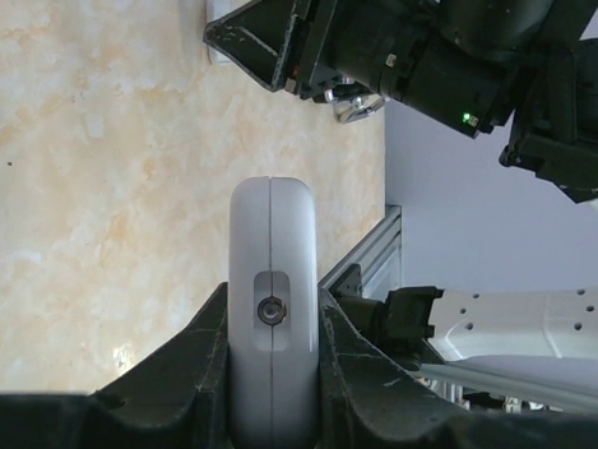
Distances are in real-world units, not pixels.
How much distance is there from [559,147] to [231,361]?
257 millimetres

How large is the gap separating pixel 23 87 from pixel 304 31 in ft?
0.550

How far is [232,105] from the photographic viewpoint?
0.464 meters

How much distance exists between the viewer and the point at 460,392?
0.858m

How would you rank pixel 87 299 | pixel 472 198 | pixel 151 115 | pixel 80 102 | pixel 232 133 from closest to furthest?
pixel 80 102 < pixel 87 299 < pixel 151 115 < pixel 232 133 < pixel 472 198

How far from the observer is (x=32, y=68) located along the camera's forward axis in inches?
11.35

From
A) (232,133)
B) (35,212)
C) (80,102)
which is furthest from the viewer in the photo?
(232,133)

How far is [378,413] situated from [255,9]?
342 millimetres

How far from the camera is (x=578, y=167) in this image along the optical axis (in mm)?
304

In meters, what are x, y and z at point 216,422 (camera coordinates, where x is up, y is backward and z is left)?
(-0.031, -0.086, 0.013)

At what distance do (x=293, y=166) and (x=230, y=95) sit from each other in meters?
0.139

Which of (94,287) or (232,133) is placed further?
(232,133)

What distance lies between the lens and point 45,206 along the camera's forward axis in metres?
0.304

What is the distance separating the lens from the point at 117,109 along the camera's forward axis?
34.7cm

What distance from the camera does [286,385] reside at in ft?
0.316

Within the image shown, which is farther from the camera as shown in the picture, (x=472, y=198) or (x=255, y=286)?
(x=472, y=198)

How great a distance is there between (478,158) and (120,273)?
25.01 inches

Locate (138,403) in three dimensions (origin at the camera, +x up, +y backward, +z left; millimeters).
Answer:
(-24, -73, 22)

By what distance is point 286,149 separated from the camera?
559 millimetres

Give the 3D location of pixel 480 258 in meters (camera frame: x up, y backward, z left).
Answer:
(-0.055, -0.905, -0.291)

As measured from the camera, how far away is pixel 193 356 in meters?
0.095

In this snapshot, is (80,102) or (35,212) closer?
(35,212)

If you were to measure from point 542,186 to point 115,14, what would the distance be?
678 millimetres
